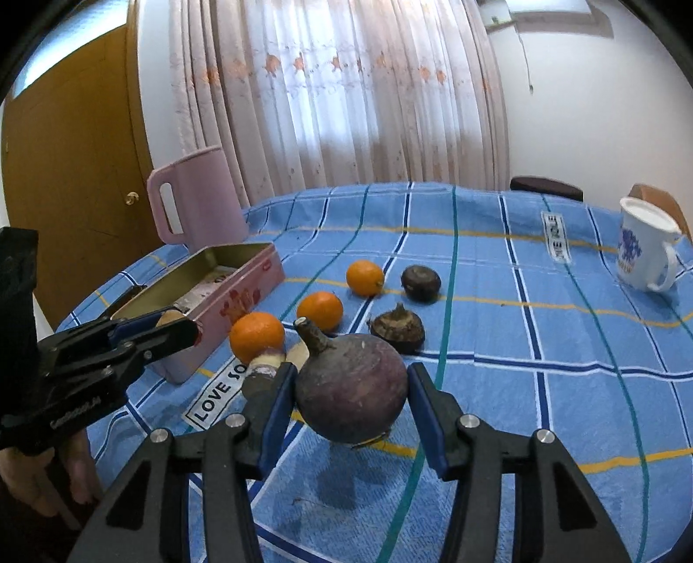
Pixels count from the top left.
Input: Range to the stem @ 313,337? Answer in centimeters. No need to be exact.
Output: 10 cm
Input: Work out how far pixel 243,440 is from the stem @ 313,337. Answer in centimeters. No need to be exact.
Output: 5 cm
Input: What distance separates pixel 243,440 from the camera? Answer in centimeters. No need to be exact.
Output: 7 cm
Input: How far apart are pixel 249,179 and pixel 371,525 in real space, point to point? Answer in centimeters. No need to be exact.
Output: 120 cm
